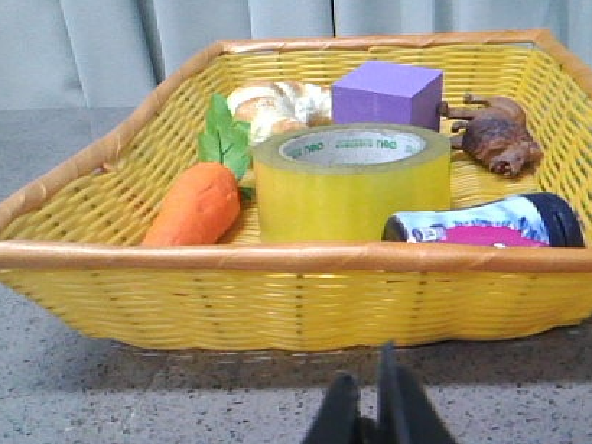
[request] Pushing the toy carrot over toward the purple block at (387,94): right or left, camera view?
a: right
b: left
[reply] a
[request] To slide the purple block at (387,94) until it touches the toy carrot, which way, left or right, must the purple block at (387,94) be pushed as seen in the image?
a: left
b: right
[reply] a
